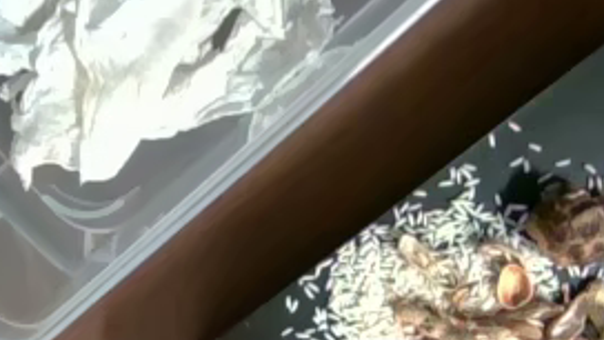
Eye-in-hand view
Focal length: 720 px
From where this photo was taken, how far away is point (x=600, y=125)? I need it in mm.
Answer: Close to 335 mm.
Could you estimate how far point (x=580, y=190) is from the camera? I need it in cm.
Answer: It's roughly 33.4 cm from the lens.
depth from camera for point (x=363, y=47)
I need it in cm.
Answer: It's roughly 31.5 cm from the lens.
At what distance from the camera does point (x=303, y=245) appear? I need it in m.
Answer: Roughly 0.339 m from the viewpoint.
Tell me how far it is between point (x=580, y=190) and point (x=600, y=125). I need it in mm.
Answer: Just about 29 mm.
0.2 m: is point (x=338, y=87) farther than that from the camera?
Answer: yes
